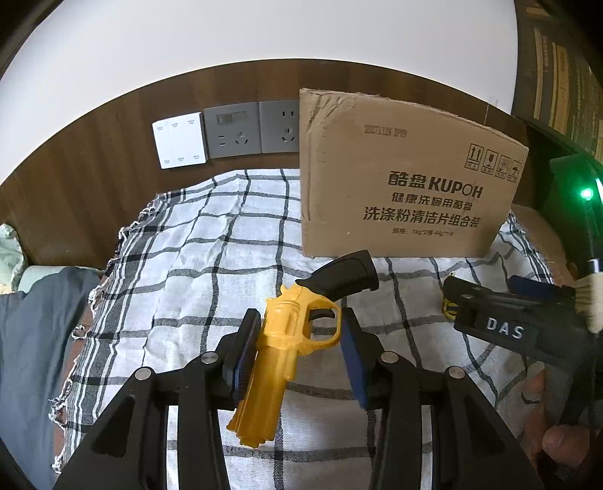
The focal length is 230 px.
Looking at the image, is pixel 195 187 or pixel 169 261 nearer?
pixel 169 261

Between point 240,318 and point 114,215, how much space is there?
0.437 metres

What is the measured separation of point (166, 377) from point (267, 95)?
344 mm

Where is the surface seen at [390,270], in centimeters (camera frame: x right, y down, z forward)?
(8.9, 1.5, 21.1)

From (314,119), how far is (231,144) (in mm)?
227

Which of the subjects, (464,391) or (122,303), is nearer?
(464,391)

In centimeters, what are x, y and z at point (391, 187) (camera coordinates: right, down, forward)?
(7.5, -5.5, 17.0)

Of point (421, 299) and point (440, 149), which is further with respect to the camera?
point (421, 299)

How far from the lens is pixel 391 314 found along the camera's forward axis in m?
0.180

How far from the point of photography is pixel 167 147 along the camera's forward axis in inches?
11.89

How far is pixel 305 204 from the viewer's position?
18.6 cm

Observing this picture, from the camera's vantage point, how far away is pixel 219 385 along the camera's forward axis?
6.7cm

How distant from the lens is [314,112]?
0.135 m

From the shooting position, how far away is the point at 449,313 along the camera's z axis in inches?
6.81

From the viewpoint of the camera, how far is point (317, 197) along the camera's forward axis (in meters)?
0.179

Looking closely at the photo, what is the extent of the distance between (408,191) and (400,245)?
0.193ft

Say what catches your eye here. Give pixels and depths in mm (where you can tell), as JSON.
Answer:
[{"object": "dark wood wall panel", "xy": [94, 181]}, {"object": "white switch plate", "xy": [180, 140], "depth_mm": 296}, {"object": "toy revolver", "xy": [290, 339], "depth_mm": 100}]

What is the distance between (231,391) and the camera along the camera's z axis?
0.066 metres
